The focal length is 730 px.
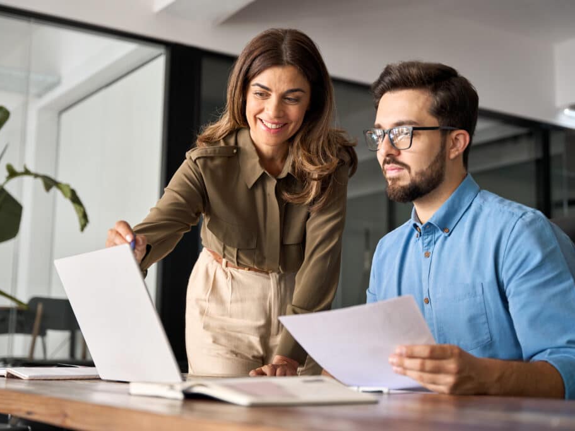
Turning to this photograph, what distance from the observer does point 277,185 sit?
191 centimetres

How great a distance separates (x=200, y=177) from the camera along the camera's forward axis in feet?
6.19

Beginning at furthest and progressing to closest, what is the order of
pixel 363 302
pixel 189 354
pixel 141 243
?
1. pixel 363 302
2. pixel 189 354
3. pixel 141 243

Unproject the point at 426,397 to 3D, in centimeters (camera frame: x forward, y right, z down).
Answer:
(91, 17, 23)

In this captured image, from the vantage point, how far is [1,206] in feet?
11.2

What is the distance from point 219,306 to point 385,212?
3359 mm

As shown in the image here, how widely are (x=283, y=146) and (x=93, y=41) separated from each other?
2.50 meters

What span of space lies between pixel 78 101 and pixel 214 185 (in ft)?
7.66

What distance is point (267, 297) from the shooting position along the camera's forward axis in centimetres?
180

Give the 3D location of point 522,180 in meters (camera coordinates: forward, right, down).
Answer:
(5.75, 1.84, -0.28)

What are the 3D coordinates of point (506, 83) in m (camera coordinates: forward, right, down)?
(5.63, 1.68, -1.01)

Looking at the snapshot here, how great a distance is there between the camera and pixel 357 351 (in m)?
0.96

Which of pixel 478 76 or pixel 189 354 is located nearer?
pixel 189 354

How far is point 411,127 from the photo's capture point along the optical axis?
1531 mm

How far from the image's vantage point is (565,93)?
5888 mm

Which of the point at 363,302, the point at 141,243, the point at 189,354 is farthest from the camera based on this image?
the point at 363,302

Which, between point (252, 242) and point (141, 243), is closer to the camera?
point (141, 243)

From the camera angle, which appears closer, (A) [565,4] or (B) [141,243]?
(B) [141,243]

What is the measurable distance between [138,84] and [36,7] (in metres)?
0.68

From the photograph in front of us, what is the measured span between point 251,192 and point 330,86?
0.36m

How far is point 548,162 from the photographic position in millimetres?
5821

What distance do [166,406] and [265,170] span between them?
1.18 meters

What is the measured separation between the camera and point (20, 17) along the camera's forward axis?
12.7ft
